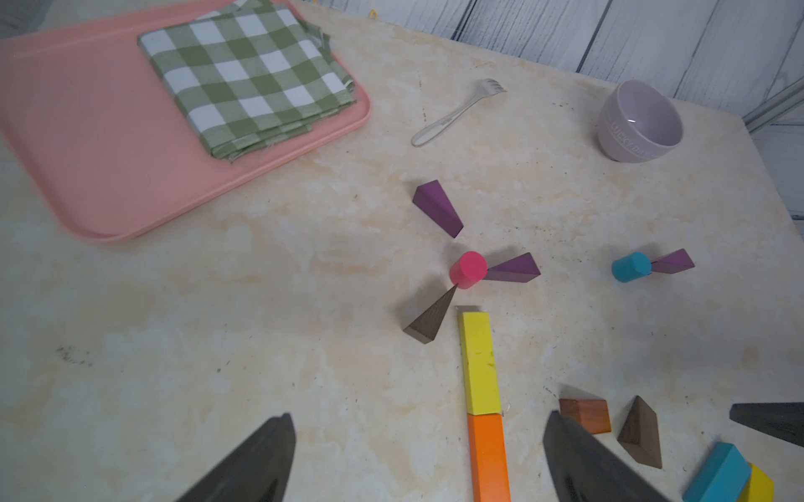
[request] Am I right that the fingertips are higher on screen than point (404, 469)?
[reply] yes
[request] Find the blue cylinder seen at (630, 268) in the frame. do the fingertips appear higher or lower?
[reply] lower
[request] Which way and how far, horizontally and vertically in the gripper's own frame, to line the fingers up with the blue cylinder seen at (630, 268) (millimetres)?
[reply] 264 to the right / 67 down
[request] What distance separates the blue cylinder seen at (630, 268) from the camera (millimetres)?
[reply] 339
